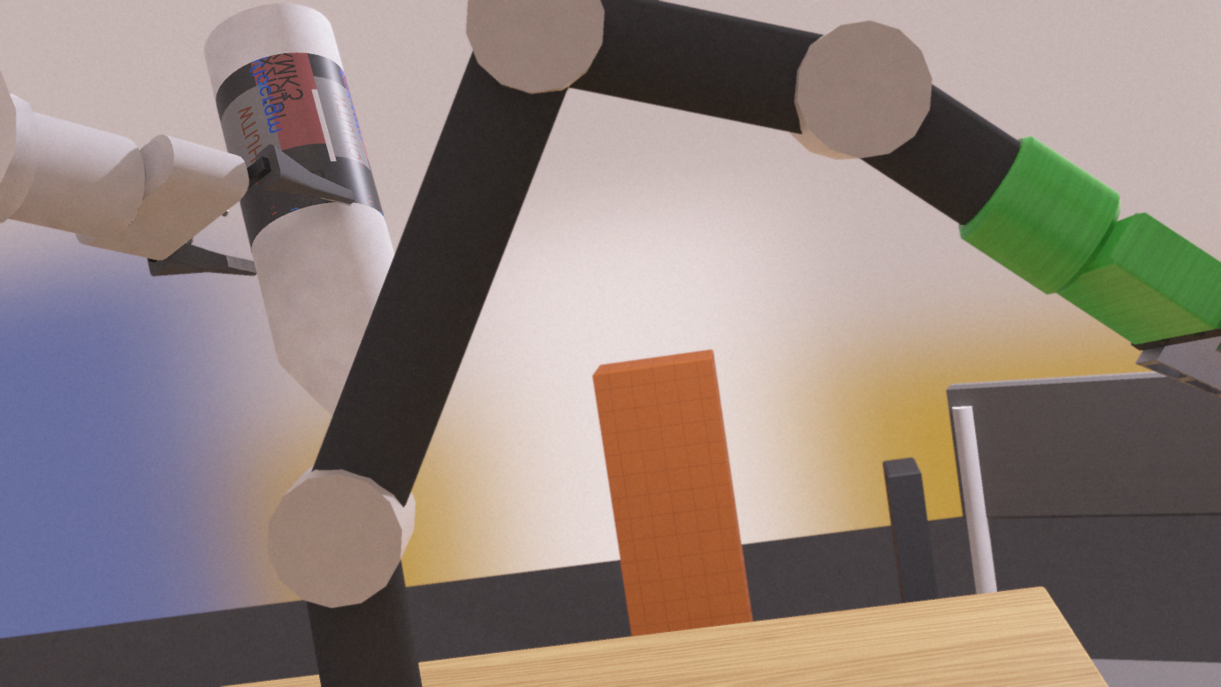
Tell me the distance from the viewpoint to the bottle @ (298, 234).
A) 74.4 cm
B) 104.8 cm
B
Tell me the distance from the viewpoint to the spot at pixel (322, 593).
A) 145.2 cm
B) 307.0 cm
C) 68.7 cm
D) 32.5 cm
C
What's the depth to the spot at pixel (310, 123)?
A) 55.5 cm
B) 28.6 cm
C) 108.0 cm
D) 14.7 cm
C
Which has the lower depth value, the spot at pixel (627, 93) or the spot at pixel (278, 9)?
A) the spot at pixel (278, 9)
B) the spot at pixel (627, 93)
B
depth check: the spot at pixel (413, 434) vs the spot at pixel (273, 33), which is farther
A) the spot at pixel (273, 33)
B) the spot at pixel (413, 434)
A
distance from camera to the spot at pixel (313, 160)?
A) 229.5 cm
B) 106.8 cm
B
